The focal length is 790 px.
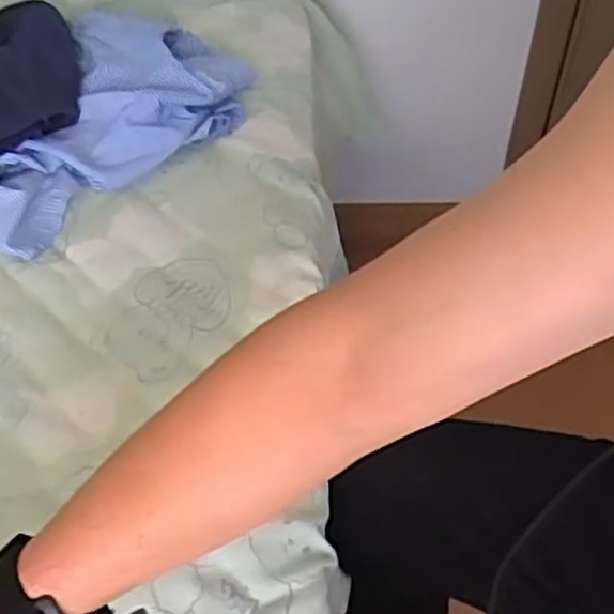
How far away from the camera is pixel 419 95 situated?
143.1 cm

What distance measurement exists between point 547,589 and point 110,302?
0.456 m

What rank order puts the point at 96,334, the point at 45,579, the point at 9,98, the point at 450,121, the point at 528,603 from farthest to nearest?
the point at 450,121, the point at 9,98, the point at 96,334, the point at 528,603, the point at 45,579

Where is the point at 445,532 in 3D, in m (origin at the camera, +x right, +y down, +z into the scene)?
(0.120, 0.194, 0.683)

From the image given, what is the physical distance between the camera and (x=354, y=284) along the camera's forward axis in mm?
380

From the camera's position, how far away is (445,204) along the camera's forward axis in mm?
1617

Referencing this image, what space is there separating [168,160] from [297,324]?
0.536 meters

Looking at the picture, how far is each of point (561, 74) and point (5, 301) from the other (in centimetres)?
108.9

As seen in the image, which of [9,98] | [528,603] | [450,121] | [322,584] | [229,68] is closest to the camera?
[322,584]

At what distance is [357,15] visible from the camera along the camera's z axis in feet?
3.907

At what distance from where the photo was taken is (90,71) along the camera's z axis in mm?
917

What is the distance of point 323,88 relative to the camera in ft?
4.159

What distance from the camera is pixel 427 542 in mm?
689

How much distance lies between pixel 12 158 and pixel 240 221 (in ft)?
0.841

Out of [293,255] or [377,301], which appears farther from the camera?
[293,255]

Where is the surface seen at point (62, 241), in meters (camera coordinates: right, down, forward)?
(-0.248, -0.067, 0.806)

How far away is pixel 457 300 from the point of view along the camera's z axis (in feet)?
1.087

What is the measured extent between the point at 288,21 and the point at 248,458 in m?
0.838

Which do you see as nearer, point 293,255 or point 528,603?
point 528,603

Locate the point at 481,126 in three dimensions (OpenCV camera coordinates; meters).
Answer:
(0.345, -0.356, 1.568)

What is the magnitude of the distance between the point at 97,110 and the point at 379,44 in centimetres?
57.0

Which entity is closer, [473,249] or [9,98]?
[473,249]

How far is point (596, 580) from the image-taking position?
0.629 m
